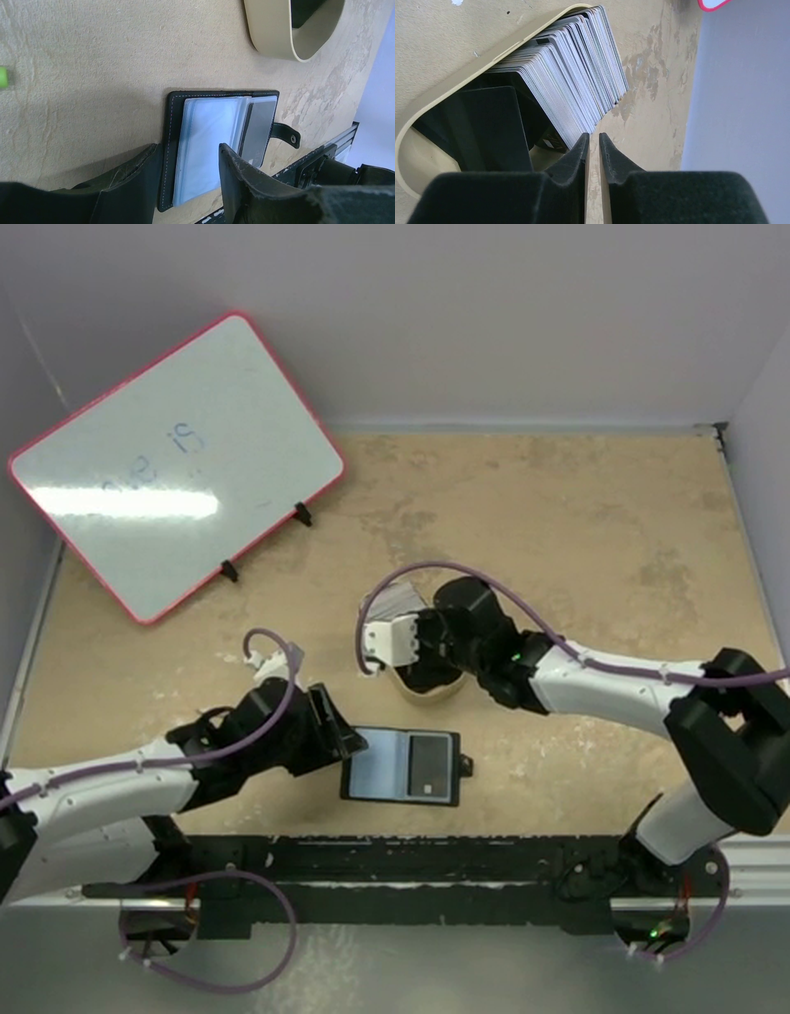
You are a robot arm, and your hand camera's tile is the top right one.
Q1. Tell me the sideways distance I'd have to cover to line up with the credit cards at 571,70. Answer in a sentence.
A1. The off-center distance of the credit cards at 571,70 from the gripper centerline is 0.6 inches to the left.

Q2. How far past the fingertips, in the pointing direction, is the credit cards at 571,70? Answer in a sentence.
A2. Measured along the approach axis, the fingertips are short of the credit cards at 571,70 by 1.5 inches.

